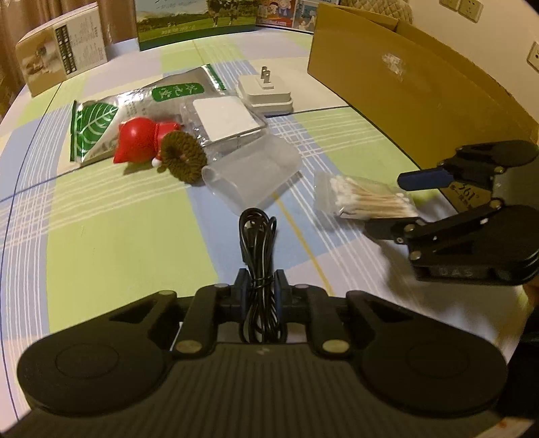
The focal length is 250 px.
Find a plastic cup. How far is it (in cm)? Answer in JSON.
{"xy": [249, 174], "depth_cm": 19.9}
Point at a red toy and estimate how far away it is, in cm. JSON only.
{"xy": [141, 135], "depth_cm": 20.2}
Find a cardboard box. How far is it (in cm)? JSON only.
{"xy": [423, 95], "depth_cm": 20.9}
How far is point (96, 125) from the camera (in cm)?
21.3
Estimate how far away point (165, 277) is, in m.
0.168
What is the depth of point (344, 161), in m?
0.253
